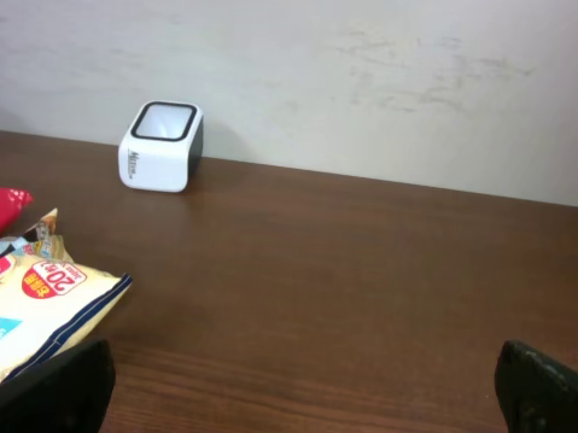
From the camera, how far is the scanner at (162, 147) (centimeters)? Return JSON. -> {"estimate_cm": 50.5}
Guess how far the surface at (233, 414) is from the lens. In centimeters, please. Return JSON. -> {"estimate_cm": 26.2}
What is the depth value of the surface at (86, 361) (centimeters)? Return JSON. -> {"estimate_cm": 8.6}
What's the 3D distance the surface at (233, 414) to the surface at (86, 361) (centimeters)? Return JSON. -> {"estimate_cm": 20.2}
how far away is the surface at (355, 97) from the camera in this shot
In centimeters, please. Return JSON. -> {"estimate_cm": 57.3}
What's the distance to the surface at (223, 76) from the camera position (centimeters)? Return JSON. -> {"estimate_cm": 58.6}
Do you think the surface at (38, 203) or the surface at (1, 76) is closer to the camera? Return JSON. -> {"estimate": "surface at (38, 203)"}
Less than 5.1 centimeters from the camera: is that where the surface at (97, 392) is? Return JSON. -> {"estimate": false}
